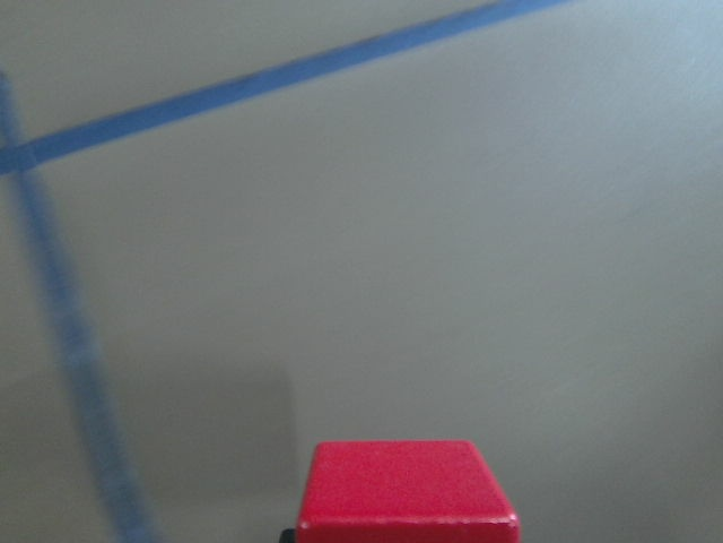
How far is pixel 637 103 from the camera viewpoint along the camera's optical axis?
0.884ft

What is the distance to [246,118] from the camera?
0.229 meters

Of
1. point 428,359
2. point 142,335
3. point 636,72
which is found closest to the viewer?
point 142,335

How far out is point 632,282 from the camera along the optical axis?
26.2 centimetres

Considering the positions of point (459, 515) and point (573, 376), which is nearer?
point (459, 515)

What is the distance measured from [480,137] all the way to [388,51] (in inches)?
2.32

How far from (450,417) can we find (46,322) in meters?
0.174

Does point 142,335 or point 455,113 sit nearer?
point 142,335

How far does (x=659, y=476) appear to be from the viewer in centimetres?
25.8

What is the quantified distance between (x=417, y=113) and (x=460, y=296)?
0.088 metres

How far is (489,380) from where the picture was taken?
0.244 m

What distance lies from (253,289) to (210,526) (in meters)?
0.099

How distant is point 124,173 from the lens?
21.8 centimetres

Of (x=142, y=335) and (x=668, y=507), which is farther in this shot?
(x=668, y=507)

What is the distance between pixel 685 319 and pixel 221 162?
0.239 meters

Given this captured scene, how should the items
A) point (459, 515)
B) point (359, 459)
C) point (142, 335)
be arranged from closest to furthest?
point (459, 515) < point (359, 459) < point (142, 335)

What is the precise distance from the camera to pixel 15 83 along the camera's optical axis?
0.212 metres

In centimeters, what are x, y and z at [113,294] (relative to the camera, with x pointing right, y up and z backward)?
(-10.1, -0.8, -21.4)

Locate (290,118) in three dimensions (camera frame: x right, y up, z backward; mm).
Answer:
(-32, 69, -233)

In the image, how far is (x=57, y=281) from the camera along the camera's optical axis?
0.210 metres

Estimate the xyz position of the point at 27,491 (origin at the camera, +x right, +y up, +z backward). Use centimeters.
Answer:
(-13.0, -8.4, -20.3)

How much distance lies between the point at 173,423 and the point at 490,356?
0.142 meters

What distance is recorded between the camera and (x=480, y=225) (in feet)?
0.813
